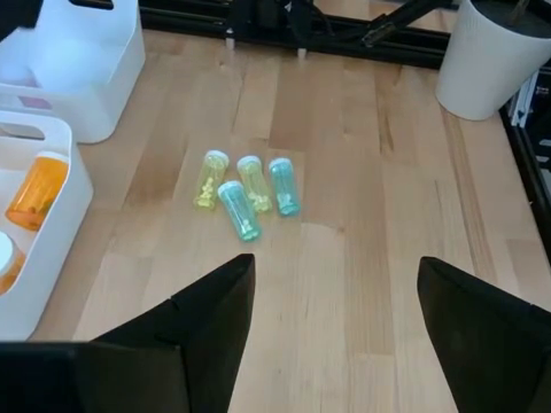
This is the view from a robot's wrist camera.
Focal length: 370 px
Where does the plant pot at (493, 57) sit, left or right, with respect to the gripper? Going by the photo, right.
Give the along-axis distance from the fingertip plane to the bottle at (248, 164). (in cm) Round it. Around 30 centimeters forward.
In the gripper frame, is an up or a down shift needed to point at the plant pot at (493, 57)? It's up in the gripper's frame.
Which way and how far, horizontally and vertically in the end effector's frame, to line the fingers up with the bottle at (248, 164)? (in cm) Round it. Go 7 centimeters to the left and 4 centimeters down.
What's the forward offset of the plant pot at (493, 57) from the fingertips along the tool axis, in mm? The plant pot at (493, 57) is 382 millimeters ahead.
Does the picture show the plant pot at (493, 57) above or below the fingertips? In the picture, the plant pot at (493, 57) is above the fingertips.
